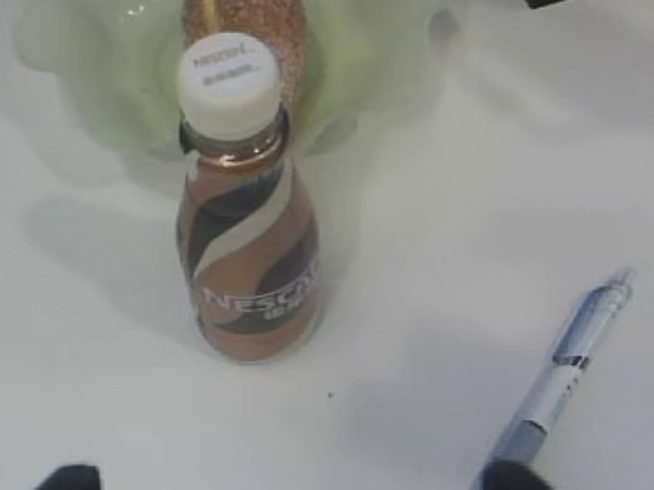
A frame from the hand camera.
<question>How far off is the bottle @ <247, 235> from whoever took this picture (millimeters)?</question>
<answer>321 mm</answer>
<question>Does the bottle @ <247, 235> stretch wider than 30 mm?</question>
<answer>yes</answer>
